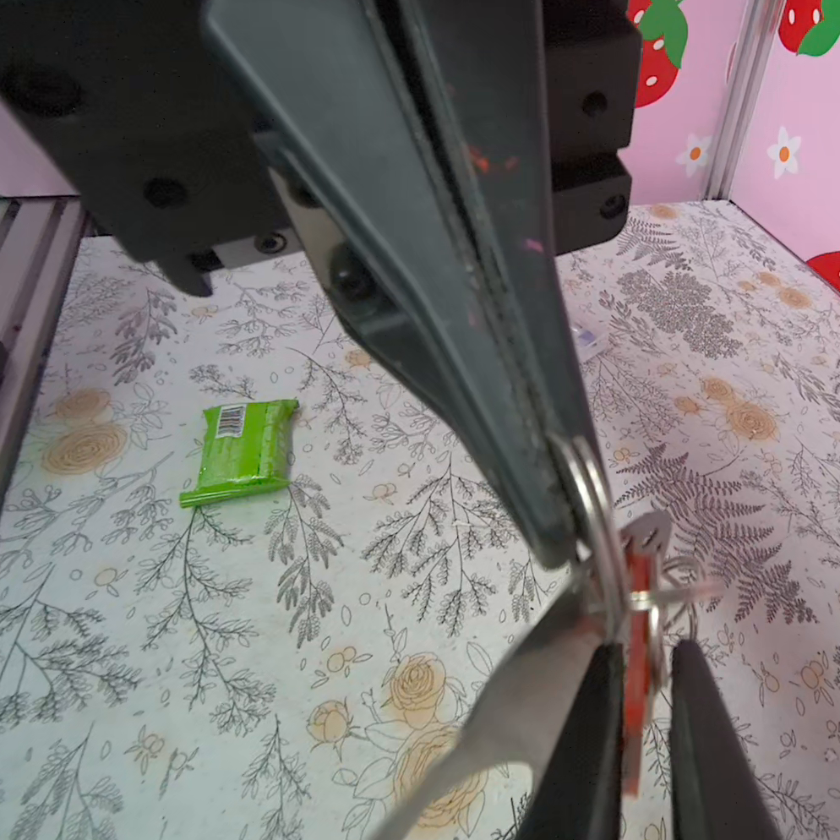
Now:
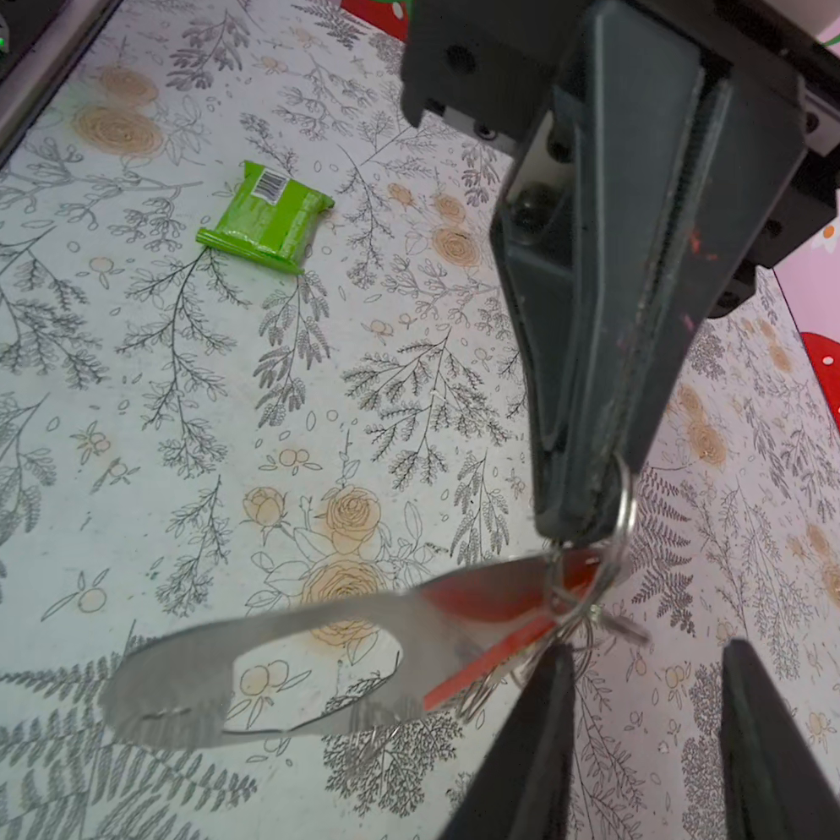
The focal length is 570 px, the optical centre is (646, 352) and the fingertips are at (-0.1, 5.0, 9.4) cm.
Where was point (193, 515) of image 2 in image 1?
[263, 768]
